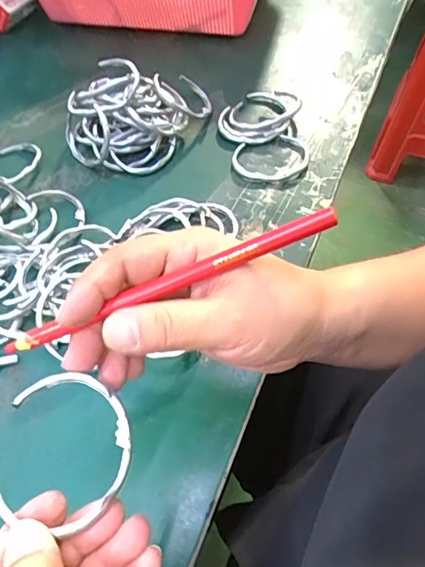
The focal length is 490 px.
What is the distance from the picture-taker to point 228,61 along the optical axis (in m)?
0.52

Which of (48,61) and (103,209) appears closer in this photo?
(103,209)

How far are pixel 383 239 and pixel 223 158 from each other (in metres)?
0.94

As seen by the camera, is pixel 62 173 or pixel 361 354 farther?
pixel 62 173

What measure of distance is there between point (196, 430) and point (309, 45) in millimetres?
421

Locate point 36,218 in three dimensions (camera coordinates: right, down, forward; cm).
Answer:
(-14.8, -5.5, 40.4)

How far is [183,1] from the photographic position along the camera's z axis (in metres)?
0.48

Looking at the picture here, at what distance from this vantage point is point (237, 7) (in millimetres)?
486

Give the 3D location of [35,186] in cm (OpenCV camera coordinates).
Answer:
(-15.7, -8.6, 42.7)

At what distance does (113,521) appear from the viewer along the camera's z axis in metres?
0.20

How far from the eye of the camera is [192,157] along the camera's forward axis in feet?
1.44

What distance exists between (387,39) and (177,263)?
45.0cm

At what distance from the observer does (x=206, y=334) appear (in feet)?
0.68

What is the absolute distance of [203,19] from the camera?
50.8 cm

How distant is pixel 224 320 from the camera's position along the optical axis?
20.7 cm

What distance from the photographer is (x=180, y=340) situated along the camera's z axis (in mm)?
207

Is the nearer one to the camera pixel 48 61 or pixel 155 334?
pixel 155 334

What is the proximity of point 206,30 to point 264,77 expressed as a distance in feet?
0.28

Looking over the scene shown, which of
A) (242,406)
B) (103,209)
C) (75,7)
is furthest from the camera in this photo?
(75,7)

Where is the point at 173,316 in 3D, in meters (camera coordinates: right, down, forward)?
(-0.017, 0.014, 0.206)

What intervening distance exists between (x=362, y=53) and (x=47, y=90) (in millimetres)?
332

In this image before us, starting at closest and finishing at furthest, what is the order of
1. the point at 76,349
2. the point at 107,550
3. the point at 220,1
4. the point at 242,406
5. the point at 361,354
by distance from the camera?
the point at 107,550
the point at 76,349
the point at 361,354
the point at 242,406
the point at 220,1

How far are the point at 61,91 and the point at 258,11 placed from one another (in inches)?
9.24
